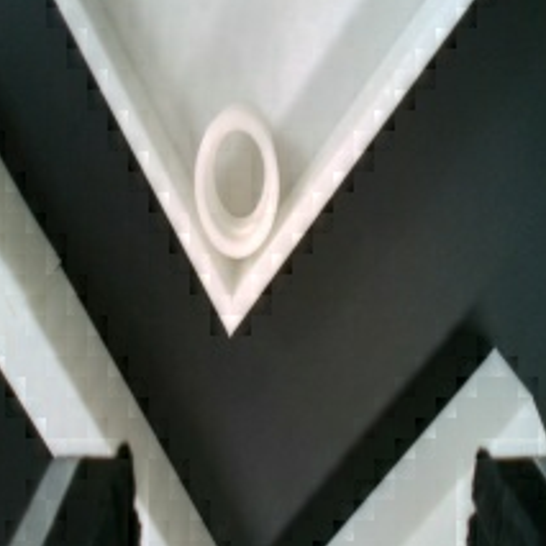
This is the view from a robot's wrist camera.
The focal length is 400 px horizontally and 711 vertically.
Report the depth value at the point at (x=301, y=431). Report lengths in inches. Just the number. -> 8.2
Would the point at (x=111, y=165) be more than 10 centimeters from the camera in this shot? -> yes
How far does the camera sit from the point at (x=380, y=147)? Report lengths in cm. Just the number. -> 18.5
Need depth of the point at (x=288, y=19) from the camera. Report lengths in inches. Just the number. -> 6.8
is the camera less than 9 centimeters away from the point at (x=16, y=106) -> no
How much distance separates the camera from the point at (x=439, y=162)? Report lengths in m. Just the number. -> 0.187
